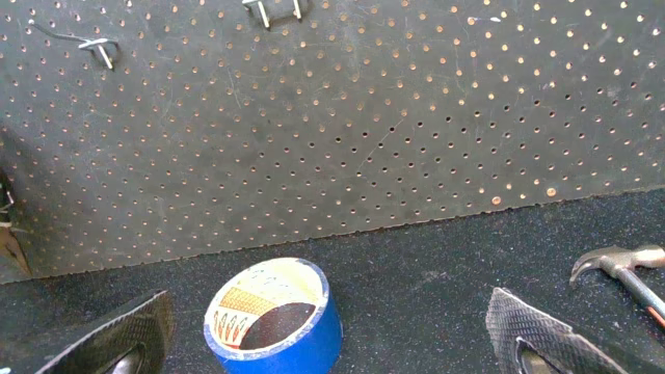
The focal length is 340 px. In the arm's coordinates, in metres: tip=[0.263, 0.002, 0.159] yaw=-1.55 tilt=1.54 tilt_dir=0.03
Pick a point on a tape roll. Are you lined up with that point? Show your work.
Tape roll: pixel (307, 348)
Where the gripper would land if lowered vertically: below the picture
Error right in the picture: about -0.046 m
Error up in the picture: about 0.071 m
Picture right, in the arm's axes = (cos(yaw), sin(yaw)) = (cos(-1.55), sin(-1.55)) = (0.021, -1.000)
Picture up, in the arm's axes = (-sin(yaw), cos(yaw)) = (1.000, 0.021)
Move = error right * picture right + error up * picture up = -0.046 * (0.021, -1.000) + 0.071 * (1.000, 0.021) = (0.070, 0.047) m
New position = tip + move = (0.263, 0.002) + (0.070, 0.047) = (0.333, 0.049) m
Length of the move = sqrt(0.070^2 + 0.047^2) = 0.084 m
Lined up (within 0.02 m)? 0.084 >= 0.02, so no
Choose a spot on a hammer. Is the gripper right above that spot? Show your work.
Hammer: pixel (608, 262)
Where the gripper would land if lowered vertically: below the picture
Error right in the picture: about 0.177 m
Error up in the picture: about 0.122 m
Picture right, in the arm's axes = (cos(yaw), sin(yaw)) = (cos(-1.55), sin(-1.55)) = (0.021, -1.000)
Picture up, in the arm's axes = (-sin(yaw), cos(yaw)) = (1.000, 0.021)
Move = error right * picture right + error up * picture up = 0.177 * (0.021, -1.000) + 0.122 * (1.000, 0.021) = (0.126, -0.174) m
New position = tip + move = (0.263, 0.002) + (0.126, -0.174) = (0.389, -0.172) m
Length of the move = sqrt(0.126^2 + (-0.174)^2) = 0.215 m
Lined up (within 0.02 m)? 0.215 >= 0.02, so no
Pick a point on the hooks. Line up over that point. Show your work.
Hooks: pixel (262, 15)
Where the gripper would land if lowered vertically: below the picture
Error right in the picture: about -0.049 m
Error up in the picture: about 0.248 m
Picture right, in the arm's axes = (cos(yaw), sin(yaw)) = (cos(-1.55), sin(-1.55)) = (0.021, -1.000)
Picture up, in the arm's axes = (-sin(yaw), cos(yaw)) = (1.000, 0.021)
Move = error right * picture right + error up * picture up = -0.049 * (0.021, -1.000) + 0.248 * (1.000, 0.021) = (0.247, 0.054) m
New position = tip + move = (0.263, 0.002) + (0.247, 0.054) = (0.510, 0.056) m
Length of the move = sqrt(0.247^2 + 0.054^2) = 0.253 m
Lined up already (within 0.02 m)? 0.253 >= 0.02, so no
